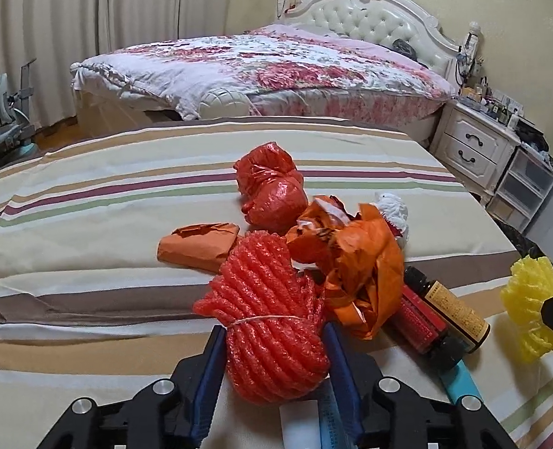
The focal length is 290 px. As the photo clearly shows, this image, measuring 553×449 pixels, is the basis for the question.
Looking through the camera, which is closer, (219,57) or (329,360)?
(329,360)

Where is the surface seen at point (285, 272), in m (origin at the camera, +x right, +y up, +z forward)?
(0.004, -0.020, 0.120)

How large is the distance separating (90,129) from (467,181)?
2.460 meters

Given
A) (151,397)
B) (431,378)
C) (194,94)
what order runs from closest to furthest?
(151,397) < (431,378) < (194,94)

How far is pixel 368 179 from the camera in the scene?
279 mm

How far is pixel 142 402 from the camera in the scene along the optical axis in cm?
6.1

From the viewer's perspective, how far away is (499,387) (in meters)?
0.121

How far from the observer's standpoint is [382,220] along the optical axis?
137 mm

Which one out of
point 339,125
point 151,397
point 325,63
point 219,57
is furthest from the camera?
point 325,63

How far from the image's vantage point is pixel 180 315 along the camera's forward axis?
0.489ft

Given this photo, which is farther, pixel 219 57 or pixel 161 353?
pixel 219 57

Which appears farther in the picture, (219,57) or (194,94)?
(219,57)

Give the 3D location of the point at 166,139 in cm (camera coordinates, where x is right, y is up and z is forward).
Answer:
(-12.9, 10.3, 30.9)

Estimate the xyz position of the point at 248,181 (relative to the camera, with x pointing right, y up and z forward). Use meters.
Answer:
(-0.021, 0.033, 0.211)

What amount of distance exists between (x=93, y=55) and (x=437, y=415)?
288.7cm

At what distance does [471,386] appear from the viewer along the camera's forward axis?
4.67 inches

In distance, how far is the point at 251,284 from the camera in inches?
4.59

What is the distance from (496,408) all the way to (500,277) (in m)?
0.126

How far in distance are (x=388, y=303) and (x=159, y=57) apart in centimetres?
106.3

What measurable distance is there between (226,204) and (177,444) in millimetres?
186

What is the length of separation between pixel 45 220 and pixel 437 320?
1.031ft

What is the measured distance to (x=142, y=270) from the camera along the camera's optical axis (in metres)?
0.169

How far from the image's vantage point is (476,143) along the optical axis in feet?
4.537
